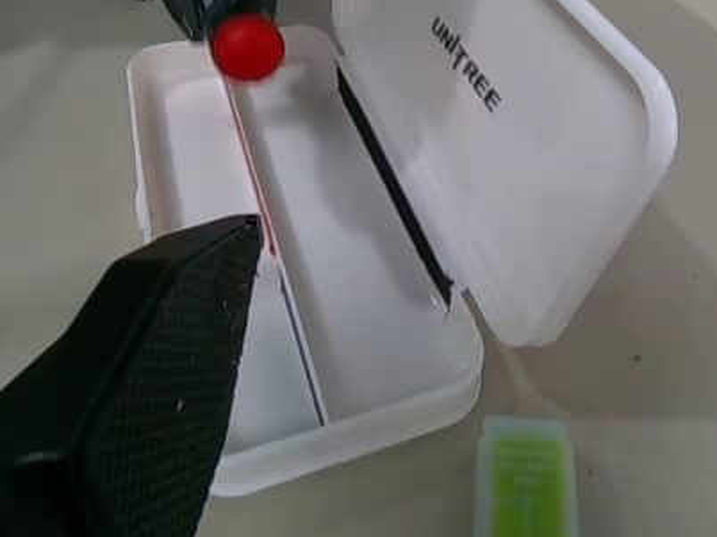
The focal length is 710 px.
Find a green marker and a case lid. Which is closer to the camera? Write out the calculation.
Green marker: at (525, 532), depth ≈ 16.9 cm
Case lid: at (525, 125), depth ≈ 19.3 cm
Comparison: 16.9 < 19.3
Answer: green marker
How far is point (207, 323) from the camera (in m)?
0.081
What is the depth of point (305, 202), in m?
0.266
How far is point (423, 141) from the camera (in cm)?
23.8
